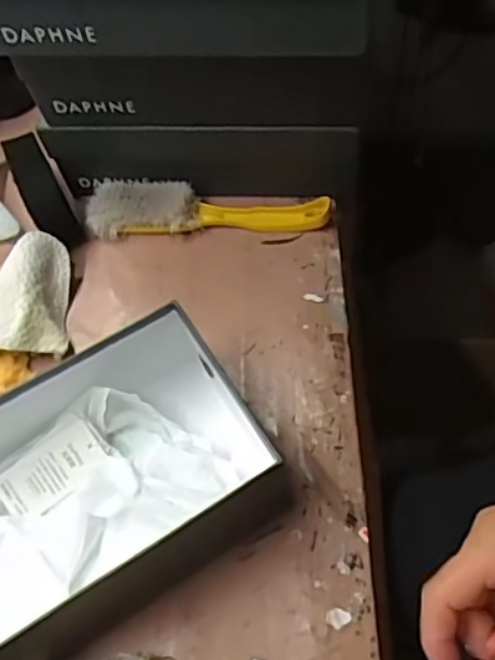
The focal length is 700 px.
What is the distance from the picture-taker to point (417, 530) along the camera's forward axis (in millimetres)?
571

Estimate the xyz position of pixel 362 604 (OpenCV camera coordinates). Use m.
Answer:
(0.081, 0.191, 0.495)

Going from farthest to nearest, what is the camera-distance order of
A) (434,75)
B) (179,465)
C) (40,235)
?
(434,75) → (40,235) → (179,465)

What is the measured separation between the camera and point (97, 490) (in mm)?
516

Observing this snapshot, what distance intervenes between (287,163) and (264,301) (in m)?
0.137

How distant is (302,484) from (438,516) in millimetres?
123

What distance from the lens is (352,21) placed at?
19.20 inches

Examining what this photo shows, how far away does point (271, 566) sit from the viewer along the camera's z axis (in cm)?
51.5

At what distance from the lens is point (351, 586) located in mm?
501

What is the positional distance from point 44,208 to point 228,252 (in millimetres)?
189

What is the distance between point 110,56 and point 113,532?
362mm

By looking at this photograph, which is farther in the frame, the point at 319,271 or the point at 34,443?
the point at 319,271

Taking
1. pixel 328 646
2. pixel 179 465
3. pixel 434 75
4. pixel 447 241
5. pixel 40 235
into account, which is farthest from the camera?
pixel 447 241

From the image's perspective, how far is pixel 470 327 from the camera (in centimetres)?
124.2

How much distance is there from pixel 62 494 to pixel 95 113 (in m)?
0.324

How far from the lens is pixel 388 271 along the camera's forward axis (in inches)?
50.36

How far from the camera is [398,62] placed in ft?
3.201

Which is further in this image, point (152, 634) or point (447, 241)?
point (447, 241)

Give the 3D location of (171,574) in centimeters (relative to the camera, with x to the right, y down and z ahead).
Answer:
(-5.4, 17.8, 52.9)

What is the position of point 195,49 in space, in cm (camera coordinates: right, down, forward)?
(-3.9, -21.4, 52.2)

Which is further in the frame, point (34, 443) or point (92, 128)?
point (92, 128)

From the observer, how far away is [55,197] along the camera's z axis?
2.303ft

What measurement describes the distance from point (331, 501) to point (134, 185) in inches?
14.30
